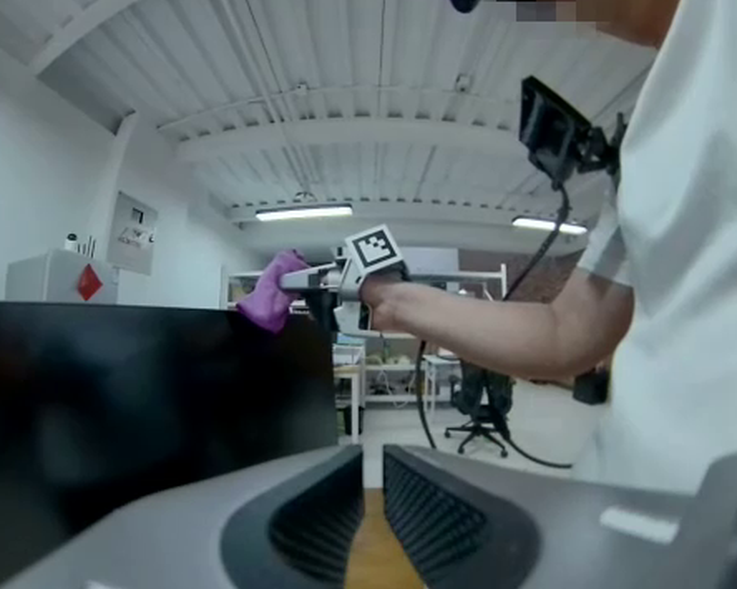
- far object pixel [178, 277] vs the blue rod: Blue rod not visible.
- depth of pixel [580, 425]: 1.98 m.
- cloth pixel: [266, 292]
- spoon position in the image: Spoon not found.
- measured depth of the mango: Not in view.
